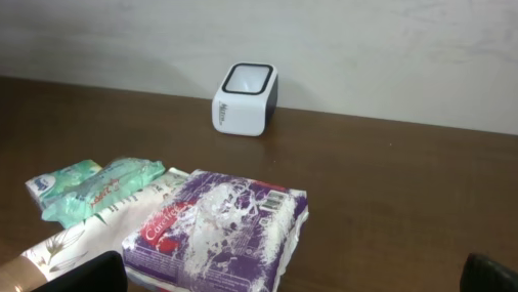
In this image, the teal packet at pixel [126, 175] sits on the gripper's left.
The teal packet at pixel [126, 175] lies at roughly 36.2 centimetres from the camera.
